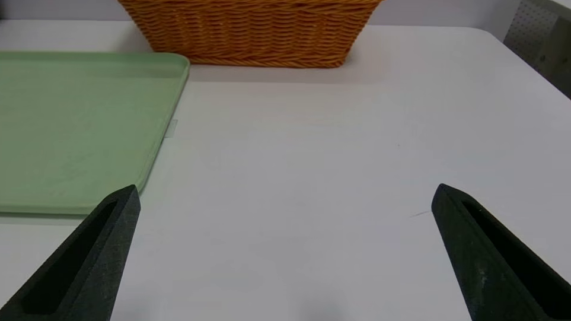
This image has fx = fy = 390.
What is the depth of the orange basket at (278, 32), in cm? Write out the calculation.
Real span: about 23.6 cm
Edges: (142, 32), (359, 32)
Apparent span = 359 - 142 = 217 px
Distance = focal length * real span / apparent span = 390 * 23.6 / 217 = 42.4 cm
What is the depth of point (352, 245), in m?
0.25
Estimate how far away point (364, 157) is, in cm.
31.6
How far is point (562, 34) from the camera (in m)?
0.77
